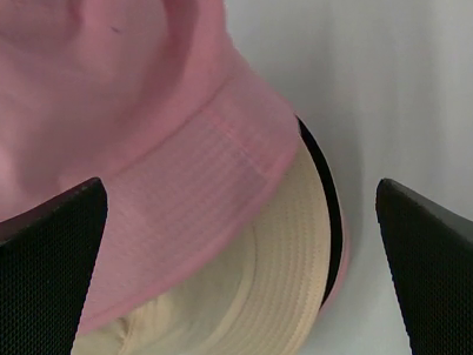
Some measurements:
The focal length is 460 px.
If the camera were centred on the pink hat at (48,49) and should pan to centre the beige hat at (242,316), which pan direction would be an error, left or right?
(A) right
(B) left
B
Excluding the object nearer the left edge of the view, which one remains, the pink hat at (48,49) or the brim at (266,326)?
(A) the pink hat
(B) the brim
B
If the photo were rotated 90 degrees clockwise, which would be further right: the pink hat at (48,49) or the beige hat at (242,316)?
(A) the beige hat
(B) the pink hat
B
